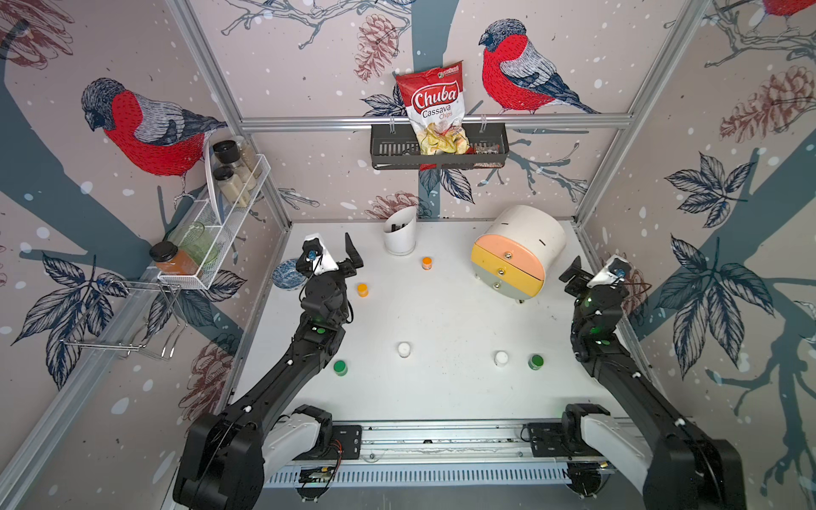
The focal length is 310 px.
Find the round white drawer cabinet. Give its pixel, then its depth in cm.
(513, 258), 85.0 cm
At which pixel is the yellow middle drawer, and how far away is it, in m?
(531, 284), 0.856 m
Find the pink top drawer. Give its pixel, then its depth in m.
(514, 251), 0.852 m
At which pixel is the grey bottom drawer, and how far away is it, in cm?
(497, 283), 96.4 cm
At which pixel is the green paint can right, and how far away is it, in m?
(536, 362), 0.839 m
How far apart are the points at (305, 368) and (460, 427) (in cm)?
46.0
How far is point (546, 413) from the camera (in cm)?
78.9
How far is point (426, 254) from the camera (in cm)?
112.2
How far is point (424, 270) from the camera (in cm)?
107.9
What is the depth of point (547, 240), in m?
0.850
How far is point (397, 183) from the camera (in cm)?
115.8
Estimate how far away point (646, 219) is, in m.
0.918
